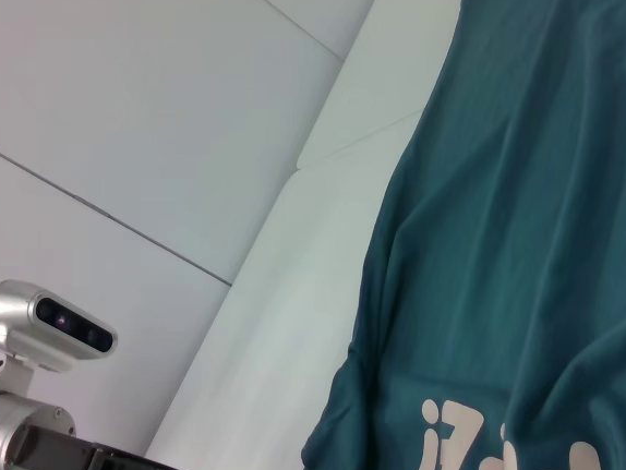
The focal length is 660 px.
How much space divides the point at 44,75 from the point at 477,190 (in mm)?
628

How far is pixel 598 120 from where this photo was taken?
0.39 m

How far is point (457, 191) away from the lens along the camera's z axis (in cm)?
50.0

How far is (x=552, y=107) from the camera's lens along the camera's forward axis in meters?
0.45

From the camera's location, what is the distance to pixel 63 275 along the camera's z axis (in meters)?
0.86

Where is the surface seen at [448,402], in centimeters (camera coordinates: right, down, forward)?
(7.6, 9.4, 37.2)

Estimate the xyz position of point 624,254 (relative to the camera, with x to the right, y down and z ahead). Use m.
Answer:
(0.154, 0.010, 0.328)

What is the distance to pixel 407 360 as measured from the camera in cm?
44.1

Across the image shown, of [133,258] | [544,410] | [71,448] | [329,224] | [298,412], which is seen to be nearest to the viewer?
[544,410]

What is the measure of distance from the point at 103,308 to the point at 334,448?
527 mm

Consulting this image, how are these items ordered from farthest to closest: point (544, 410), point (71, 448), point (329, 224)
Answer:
point (329, 224)
point (71, 448)
point (544, 410)

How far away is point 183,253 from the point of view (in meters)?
0.94

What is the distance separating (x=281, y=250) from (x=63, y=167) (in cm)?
30.8

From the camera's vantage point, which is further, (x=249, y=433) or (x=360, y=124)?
(x=360, y=124)

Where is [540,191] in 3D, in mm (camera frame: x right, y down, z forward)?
(143, -27, 415)

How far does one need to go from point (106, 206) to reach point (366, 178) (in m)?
0.39

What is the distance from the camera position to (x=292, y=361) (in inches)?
24.20

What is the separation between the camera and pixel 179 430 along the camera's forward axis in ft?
2.63

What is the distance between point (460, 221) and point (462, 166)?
54 millimetres

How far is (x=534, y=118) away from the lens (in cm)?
46.0

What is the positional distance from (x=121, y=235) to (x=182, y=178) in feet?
0.38

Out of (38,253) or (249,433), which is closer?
(249,433)

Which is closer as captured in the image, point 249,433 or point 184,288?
point 249,433
